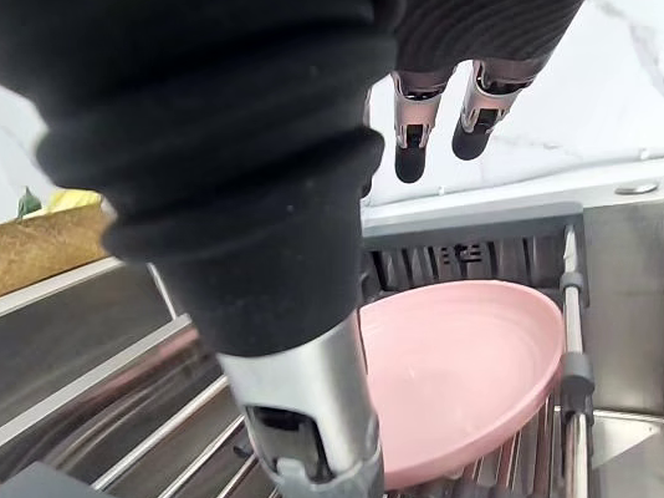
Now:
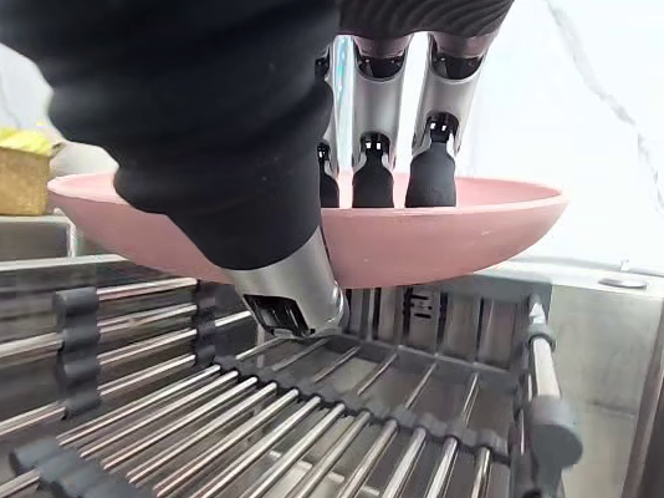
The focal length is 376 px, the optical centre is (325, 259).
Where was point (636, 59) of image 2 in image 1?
out of view
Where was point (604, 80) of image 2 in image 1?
out of view
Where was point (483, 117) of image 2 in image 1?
hidden
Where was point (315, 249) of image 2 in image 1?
moved
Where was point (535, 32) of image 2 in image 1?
out of view
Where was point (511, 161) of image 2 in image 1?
hidden
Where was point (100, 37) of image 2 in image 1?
on the gripper
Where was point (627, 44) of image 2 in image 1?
out of view
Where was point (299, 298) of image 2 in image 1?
moved
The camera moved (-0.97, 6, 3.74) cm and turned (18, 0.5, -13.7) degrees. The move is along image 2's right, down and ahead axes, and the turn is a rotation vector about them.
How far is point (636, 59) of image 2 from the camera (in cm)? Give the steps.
Match in image 1: out of view, so can't triangulate
Depth: about 38.3 cm
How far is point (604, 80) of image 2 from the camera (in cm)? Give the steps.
Match in image 1: out of view, so can't triangulate
Depth: about 39.4 cm
